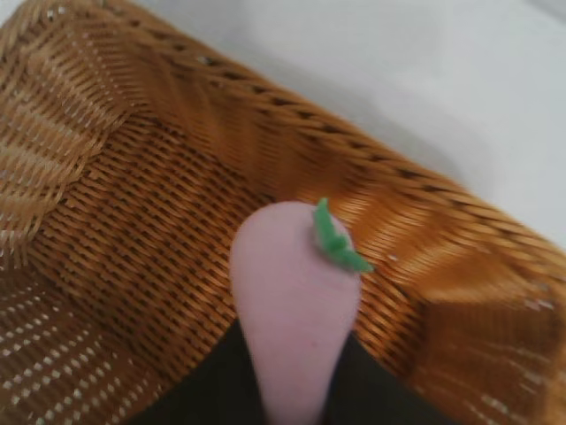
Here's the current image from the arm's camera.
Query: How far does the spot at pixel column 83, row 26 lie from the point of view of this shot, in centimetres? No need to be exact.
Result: I'd say 21 cm.
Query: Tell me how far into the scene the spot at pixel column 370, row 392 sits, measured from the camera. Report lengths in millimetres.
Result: About 73 mm from the camera.
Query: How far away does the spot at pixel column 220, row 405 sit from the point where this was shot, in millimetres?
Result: 68 mm from the camera.
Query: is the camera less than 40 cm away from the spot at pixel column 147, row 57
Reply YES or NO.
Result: YES
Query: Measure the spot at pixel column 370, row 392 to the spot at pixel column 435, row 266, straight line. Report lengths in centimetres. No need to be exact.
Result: roughly 15 cm
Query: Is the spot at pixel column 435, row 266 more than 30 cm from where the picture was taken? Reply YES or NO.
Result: NO
